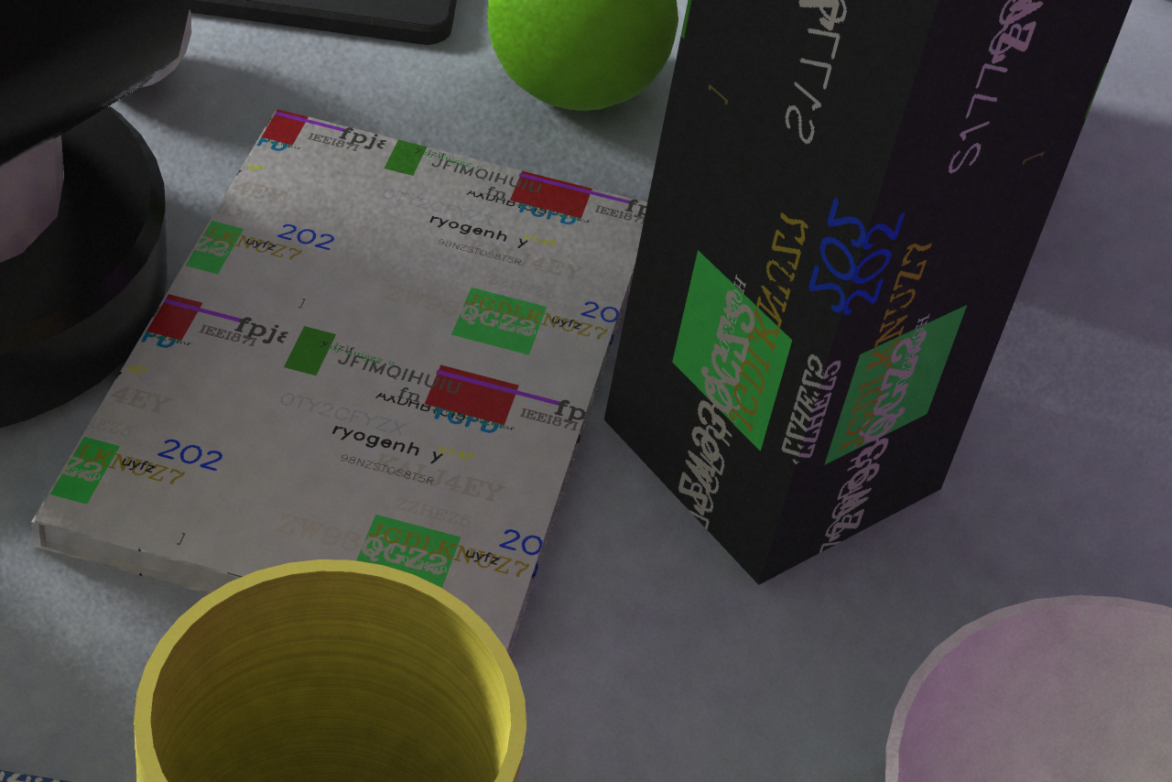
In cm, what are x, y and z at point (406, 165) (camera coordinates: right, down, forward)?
(-5.7, -7.2, 62.3)

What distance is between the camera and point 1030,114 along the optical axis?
45.4 centimetres

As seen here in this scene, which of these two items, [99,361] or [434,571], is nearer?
[434,571]

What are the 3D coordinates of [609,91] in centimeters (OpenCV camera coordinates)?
(0.8, -9.9, 64.8)

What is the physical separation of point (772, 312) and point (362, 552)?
0.124m

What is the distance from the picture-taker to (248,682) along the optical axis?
407 millimetres

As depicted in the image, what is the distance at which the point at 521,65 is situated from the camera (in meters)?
0.646

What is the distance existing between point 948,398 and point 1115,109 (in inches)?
9.25

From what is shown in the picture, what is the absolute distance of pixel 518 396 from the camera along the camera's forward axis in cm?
55.7

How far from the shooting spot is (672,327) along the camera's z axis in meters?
0.523

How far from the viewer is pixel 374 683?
416 mm

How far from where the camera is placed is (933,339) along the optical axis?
500 millimetres

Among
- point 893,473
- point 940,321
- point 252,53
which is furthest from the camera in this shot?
point 252,53

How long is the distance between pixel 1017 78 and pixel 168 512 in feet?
0.790

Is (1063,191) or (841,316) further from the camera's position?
(1063,191)

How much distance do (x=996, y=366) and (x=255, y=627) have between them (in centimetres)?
29.5

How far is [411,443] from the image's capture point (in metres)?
0.539
